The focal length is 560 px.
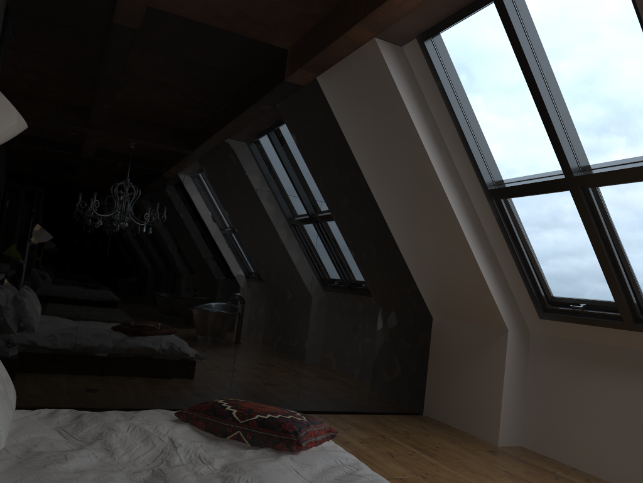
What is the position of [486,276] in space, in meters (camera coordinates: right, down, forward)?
(1.43, 0.30, 4.82)

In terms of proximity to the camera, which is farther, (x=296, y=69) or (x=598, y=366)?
(x=296, y=69)

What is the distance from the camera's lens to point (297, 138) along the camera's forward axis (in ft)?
17.3

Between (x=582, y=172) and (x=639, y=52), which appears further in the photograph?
(x=582, y=172)

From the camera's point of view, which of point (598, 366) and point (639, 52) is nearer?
point (639, 52)

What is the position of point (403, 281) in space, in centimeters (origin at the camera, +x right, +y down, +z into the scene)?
(85, 41, 575)

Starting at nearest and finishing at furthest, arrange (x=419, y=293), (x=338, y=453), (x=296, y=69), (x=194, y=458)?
(x=194, y=458) < (x=338, y=453) < (x=296, y=69) < (x=419, y=293)

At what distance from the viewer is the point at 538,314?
4.77 m

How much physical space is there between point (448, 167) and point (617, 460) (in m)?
2.56

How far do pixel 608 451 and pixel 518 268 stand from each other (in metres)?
1.52

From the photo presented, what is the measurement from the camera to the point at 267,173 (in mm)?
5137

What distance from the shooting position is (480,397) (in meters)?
5.09

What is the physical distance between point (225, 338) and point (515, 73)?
10.4 feet

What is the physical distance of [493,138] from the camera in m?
4.27

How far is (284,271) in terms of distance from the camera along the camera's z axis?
519 centimetres

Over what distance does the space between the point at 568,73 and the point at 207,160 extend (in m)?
2.94

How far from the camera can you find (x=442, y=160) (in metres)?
4.64

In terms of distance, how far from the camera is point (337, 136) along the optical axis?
5.46 m

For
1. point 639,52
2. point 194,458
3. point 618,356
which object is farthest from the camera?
point 618,356

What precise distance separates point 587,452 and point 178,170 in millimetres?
4028

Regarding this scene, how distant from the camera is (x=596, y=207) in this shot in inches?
149

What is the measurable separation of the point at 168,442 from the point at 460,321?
357cm

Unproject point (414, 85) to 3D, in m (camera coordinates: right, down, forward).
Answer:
(0.75, -1.27, 4.54)
